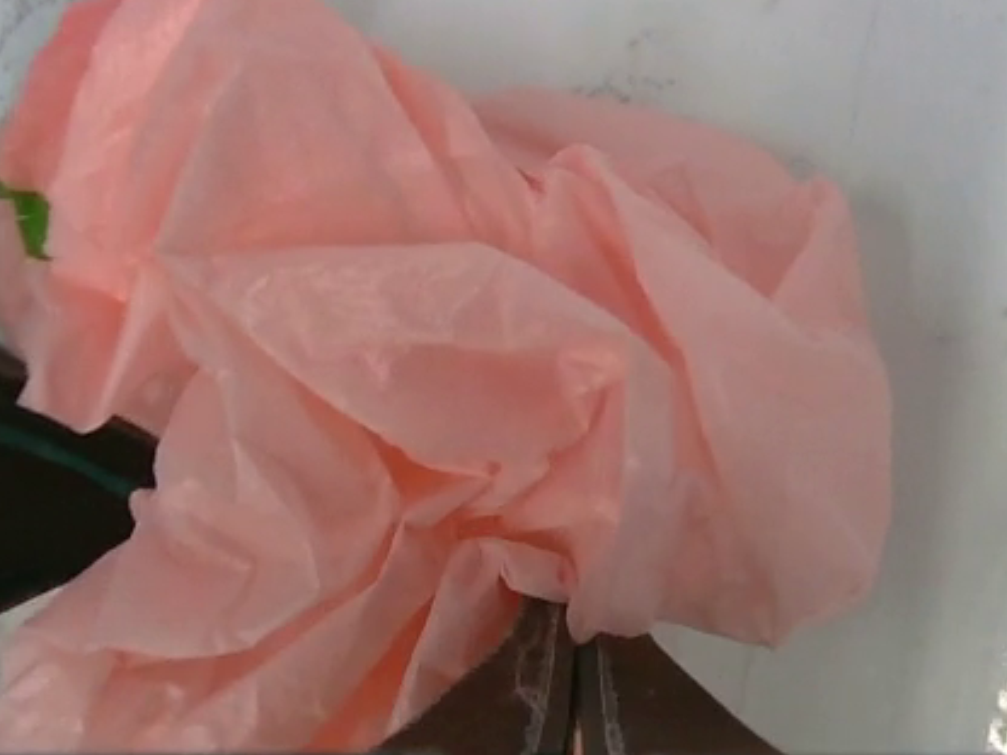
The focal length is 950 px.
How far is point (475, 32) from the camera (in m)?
0.164
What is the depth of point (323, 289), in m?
0.114
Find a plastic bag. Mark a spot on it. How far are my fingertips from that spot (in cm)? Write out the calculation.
Where the fingertips would meet: at (578, 587), depth ~ 14.9 cm
Plastic bag: at (458, 354), depth ~ 11.5 cm
Ahead = object depth - fingertip depth = 11.5 - 14.9 = -3.4 cm
Right of the fingertips ~ -1.4 cm
Down from the fingertips ~ -3.3 cm
Total distance = sqrt(ahead**2 + right**2 + down**2) = sqrt((-3.4)**2 + (-1.4)**2 + (-3.3)**2) = 4.9 cm
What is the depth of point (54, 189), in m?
0.121
